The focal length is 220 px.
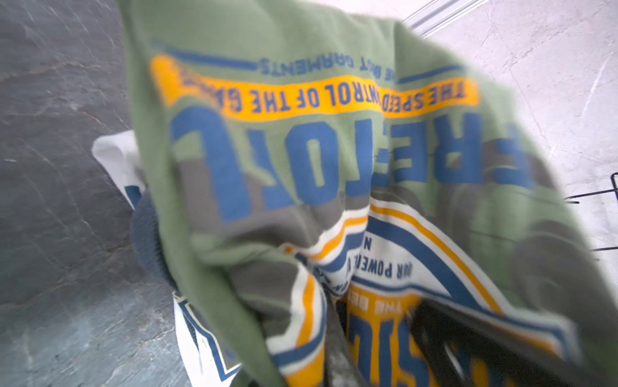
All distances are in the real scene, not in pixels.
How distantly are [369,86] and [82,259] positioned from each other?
15.7cm

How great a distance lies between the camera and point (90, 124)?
12.7cm

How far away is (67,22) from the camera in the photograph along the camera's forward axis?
129mm

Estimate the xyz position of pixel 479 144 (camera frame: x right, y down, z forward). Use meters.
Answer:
(0.054, -0.012, 0.068)

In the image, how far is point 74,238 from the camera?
111 mm

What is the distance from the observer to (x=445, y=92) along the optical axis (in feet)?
0.23

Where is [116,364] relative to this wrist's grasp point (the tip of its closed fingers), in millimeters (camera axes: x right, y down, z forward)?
(-101, 38, 20)

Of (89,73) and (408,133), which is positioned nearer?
(408,133)

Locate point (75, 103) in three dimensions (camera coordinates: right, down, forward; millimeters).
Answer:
(-134, -44, 123)

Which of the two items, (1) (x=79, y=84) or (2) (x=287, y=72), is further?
(1) (x=79, y=84)

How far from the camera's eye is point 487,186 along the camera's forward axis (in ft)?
0.22

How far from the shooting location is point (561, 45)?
0.30 m

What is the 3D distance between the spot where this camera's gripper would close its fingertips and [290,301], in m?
0.05

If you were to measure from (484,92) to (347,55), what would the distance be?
0.04 meters

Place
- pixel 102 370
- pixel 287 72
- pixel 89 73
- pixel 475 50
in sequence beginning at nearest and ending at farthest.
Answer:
pixel 287 72 < pixel 102 370 < pixel 89 73 < pixel 475 50

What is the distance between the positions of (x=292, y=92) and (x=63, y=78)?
0.15m

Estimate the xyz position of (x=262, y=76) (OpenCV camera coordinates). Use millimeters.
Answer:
(-12, -26, 55)

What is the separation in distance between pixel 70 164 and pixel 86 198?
1.8cm

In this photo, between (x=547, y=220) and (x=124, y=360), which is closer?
(x=547, y=220)

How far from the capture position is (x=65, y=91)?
0.398 ft

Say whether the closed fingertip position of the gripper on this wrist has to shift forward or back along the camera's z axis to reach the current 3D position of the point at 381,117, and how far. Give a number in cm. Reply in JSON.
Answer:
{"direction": "back", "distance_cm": 2.3}

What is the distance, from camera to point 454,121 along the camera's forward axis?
0.229 ft

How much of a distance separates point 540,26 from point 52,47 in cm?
52.8

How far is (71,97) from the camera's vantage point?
12.3 centimetres

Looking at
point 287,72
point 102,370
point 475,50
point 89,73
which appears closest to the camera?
point 287,72

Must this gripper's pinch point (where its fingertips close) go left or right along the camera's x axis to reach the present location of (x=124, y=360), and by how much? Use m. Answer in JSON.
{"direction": "left", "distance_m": 0.099}
